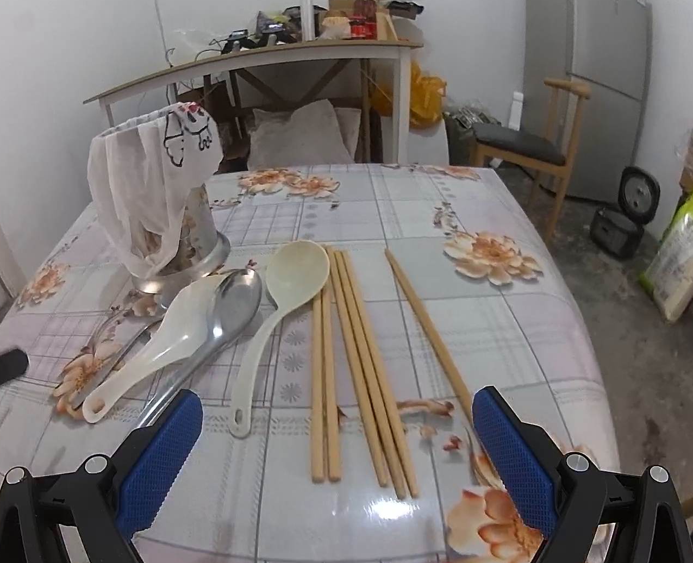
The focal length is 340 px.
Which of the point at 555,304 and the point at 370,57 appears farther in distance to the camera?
the point at 370,57

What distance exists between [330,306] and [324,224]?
14.8 centimetres

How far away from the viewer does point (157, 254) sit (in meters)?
0.277

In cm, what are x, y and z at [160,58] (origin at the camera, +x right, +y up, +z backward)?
(-135.4, 168.0, -177.4)

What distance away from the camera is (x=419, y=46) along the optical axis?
29.29 inches

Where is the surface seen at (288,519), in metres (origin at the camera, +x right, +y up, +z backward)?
(-0.031, -0.126, -0.143)

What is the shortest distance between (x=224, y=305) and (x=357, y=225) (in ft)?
0.627

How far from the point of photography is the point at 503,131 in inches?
44.82

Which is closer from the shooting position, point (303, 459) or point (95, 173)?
point (303, 459)

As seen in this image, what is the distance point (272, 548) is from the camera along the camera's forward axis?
12.9 cm

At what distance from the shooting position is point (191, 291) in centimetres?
26.0

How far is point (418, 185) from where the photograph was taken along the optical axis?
48.2 centimetres

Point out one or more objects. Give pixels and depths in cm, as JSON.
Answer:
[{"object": "cream ladle", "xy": [277, 314], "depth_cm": 25.0}, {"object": "white bag", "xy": [157, 206], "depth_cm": 24.7}, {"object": "steel spoon", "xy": [228, 314], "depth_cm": 25.0}, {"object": "flowered tablecloth", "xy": [440, 325], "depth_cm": 25.8}, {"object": "side table", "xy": [250, 64], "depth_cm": 84.0}, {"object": "white rice paddle", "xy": [157, 352], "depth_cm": 22.2}]

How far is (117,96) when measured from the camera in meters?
0.869

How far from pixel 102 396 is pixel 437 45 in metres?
2.316

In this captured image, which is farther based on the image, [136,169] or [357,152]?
[357,152]

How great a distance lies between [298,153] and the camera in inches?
56.57

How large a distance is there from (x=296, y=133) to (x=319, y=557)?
1.531 meters
